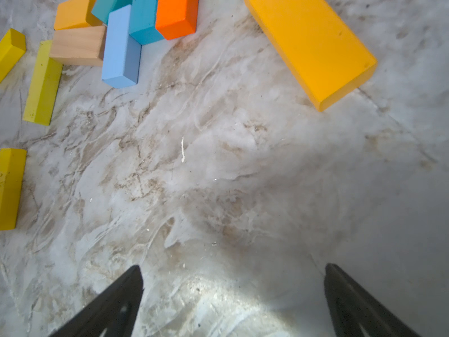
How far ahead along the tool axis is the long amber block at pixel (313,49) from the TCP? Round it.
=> 5 centimeters in the pointing direction.
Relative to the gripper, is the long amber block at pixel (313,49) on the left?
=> no
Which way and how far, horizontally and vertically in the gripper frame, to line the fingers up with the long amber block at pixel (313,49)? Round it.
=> It's 4 centimeters to the right and 10 centimeters up in the gripper's frame.
